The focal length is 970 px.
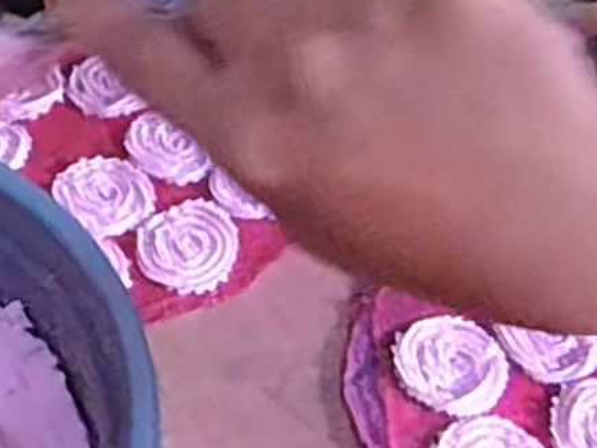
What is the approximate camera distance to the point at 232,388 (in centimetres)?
69.2

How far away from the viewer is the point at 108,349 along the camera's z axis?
1.711 ft

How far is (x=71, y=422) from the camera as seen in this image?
55.6cm

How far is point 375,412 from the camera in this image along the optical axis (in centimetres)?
67.3

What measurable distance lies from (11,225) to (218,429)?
0.206 meters

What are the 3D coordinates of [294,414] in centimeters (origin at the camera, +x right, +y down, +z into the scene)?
(-0.3, 13.2, 68.4)

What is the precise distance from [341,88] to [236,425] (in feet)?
1.620

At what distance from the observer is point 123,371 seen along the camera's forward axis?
0.507 metres

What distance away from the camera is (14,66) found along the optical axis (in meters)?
0.264

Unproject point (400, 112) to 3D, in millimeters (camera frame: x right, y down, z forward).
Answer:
(22, -24, 214)

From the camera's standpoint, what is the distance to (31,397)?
1.851 ft

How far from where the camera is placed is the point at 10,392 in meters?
0.563

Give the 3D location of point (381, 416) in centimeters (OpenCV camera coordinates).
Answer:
(5.6, 13.1, 67.0)

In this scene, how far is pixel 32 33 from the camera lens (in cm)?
26.1

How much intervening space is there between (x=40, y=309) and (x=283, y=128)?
414mm
